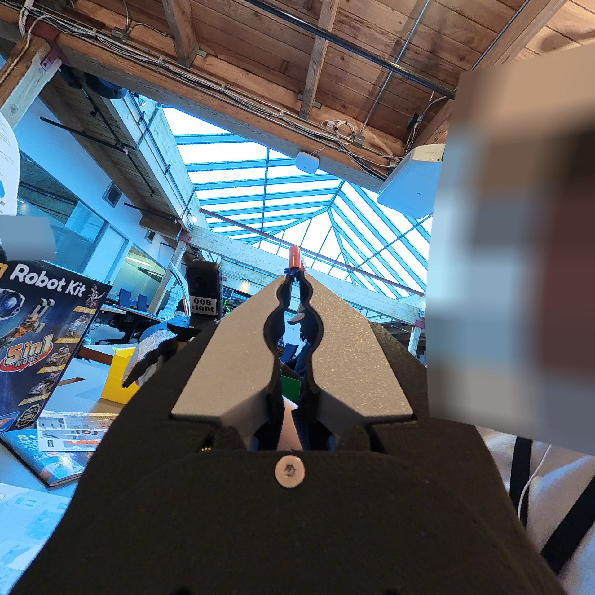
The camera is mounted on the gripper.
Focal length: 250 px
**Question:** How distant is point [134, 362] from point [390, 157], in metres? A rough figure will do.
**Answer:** 3.0

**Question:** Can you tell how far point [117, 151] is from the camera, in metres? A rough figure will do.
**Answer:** 4.6

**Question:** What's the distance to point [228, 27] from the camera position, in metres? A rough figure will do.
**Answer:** 2.3

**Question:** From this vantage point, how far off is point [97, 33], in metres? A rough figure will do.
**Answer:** 2.3

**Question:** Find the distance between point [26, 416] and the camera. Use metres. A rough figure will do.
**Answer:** 0.3

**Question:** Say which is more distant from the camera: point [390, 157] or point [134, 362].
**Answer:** point [390, 157]

